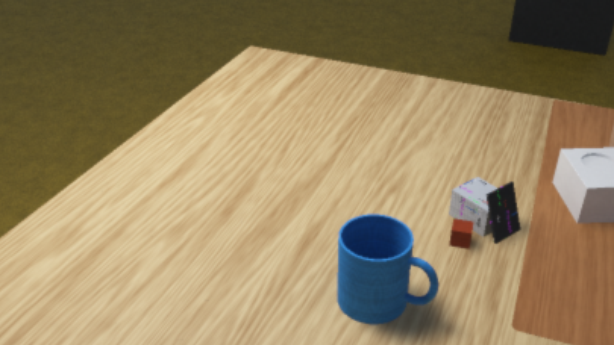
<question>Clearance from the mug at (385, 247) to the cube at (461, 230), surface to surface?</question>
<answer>About 10.6 cm.</answer>
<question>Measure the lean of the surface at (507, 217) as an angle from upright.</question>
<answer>About 22 degrees.</answer>
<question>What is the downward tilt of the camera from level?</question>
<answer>About 33 degrees.</answer>
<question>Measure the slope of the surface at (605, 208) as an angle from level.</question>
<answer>About 90 degrees.</answer>
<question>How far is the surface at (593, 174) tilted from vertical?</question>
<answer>About 84 degrees.</answer>
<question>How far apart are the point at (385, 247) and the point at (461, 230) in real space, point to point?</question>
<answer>About 12.6 cm.</answer>
